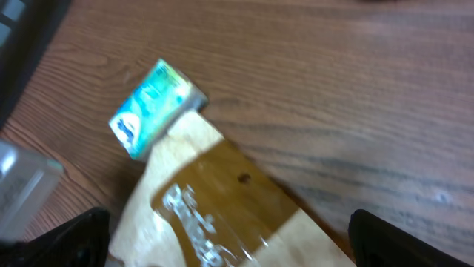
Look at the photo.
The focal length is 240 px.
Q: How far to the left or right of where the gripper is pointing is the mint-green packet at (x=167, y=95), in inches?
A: Left 2 inches.
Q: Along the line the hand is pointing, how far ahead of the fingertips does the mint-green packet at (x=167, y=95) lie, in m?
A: 0.11 metres.
